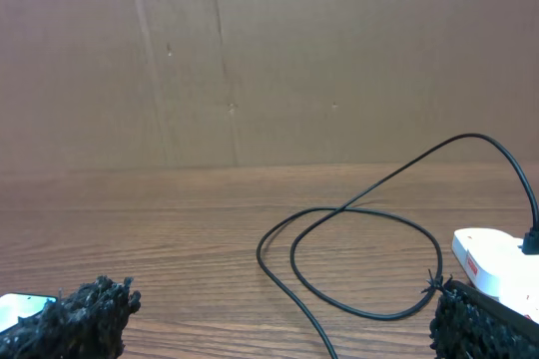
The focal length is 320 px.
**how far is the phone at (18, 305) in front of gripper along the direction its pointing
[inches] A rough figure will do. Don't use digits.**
Seven inches

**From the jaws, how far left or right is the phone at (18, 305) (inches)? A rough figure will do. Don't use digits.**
Eleven inches left

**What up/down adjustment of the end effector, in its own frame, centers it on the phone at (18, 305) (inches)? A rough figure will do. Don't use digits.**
Eight inches down

